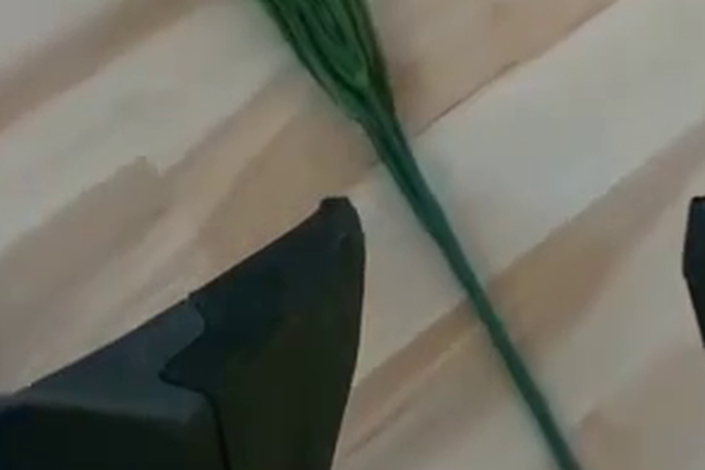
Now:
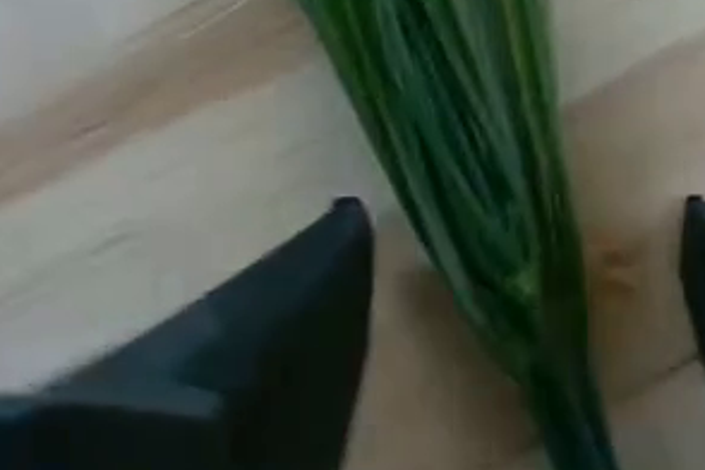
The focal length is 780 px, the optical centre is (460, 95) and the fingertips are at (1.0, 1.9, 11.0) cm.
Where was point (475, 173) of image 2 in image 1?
[328, 28]
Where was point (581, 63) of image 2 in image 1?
out of view
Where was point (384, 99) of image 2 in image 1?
out of view
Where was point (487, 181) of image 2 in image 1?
[335, 32]
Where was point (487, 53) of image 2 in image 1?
out of view
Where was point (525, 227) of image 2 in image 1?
[357, 55]
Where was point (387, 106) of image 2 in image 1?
[281, 4]
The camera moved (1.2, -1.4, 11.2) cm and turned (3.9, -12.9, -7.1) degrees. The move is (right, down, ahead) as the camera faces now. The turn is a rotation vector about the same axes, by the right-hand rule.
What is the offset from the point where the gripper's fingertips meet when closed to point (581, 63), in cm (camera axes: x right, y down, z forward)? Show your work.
In image 1: out of view, so can't triangulate
Depth by eye ≈ 11.7 cm
Right of the camera = (x - centre x) × depth / focal length = (581 - 460) × 11.7 / 780 = 1.8 cm
Down from the camera = (y - centre y) × depth / focal length = (63 - 95) × 11.7 / 780 = -0.5 cm
From the fingertips = (right, down, depth) - fingertips = (1.8, -0.5, 11.7) - (1.0, 1.9, 11.0) = (0.8, -2.4, 0.7) cm
Would closing now pinch that exact spot? no
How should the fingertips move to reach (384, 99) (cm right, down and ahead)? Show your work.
In image 1: out of view, so can't triangulate
Depth by eye ≈ 10.5 cm
Right of the camera = (x - centre x) × depth / focal length = (384 - 460) × 10.5 / 780 = -1.0 cm
Down from the camera = (y - centre y) × depth / focal length = (99 - 95) × 10.5 / 780 = 0.1 cm
From the fingertips = (right, down, depth) - fingertips = (-1.0, 0.1, 10.5) - (1.0, 1.9, 11.0) = (-2.0, -1.8, -0.5) cm
Would closing now pinch that exact spot? no
